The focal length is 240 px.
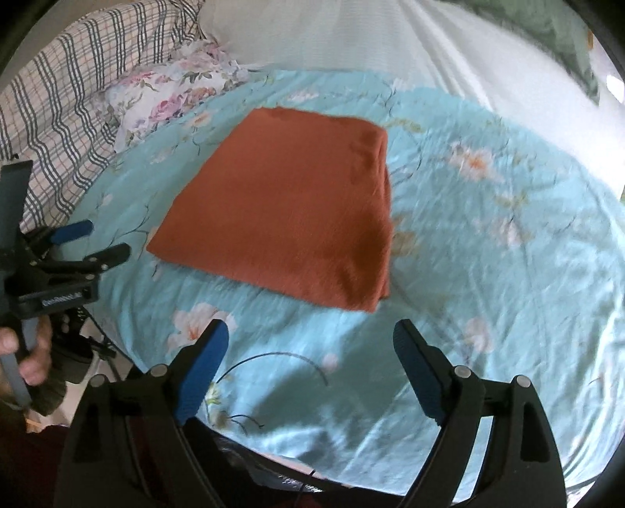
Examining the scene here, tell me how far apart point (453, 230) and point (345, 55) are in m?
0.501

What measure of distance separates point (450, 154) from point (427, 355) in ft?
1.151

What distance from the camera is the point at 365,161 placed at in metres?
0.241

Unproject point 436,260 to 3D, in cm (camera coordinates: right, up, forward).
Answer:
(11.7, -0.2, 20.3)

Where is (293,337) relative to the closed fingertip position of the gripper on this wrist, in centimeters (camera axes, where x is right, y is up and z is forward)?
(-1.5, -2.5, 5.1)

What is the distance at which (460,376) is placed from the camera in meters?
0.063

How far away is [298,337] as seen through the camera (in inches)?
7.09

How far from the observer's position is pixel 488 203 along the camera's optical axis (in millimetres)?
237

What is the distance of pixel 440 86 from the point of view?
1.263 feet

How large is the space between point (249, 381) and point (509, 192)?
386 mm

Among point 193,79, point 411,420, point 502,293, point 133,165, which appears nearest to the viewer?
point 411,420

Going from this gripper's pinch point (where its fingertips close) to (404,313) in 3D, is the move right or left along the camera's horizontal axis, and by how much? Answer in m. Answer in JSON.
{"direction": "right", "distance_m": 0.075}

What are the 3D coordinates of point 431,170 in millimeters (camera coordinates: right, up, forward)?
(171, 125, 293)

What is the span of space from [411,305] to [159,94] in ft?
2.287

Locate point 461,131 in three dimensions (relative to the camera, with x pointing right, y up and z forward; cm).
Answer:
(27.5, 23.1, 32.9)

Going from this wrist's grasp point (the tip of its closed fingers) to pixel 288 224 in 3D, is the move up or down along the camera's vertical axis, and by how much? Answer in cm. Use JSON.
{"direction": "up", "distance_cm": 6.6}

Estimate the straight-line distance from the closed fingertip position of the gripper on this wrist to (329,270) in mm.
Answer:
66

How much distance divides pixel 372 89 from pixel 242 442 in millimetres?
598

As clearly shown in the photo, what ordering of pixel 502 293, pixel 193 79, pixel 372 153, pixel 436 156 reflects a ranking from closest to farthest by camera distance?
pixel 502 293
pixel 372 153
pixel 436 156
pixel 193 79

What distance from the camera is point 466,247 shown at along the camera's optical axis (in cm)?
20.4

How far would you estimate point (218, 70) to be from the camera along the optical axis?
489 millimetres

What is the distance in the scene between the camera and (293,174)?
0.233 meters

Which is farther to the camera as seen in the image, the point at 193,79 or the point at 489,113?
the point at 193,79

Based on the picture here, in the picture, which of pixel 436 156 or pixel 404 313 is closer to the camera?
pixel 404 313

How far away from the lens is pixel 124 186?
1.133ft

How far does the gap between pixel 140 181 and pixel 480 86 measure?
0.738 m

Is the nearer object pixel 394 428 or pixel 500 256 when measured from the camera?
pixel 394 428
